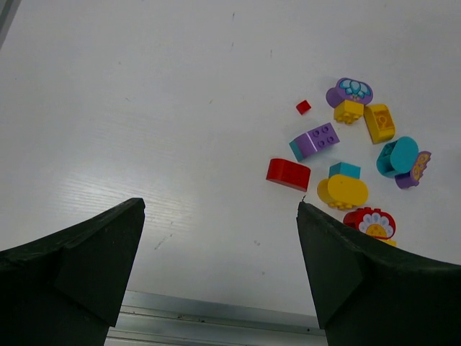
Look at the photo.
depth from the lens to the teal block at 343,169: 39.8 centimetres
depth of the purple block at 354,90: 43.0 centimetres
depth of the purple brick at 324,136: 39.5 centimetres
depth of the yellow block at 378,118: 44.0 centimetres
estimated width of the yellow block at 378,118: 4.1 centimetres
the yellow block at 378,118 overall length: 5.9 centimetres
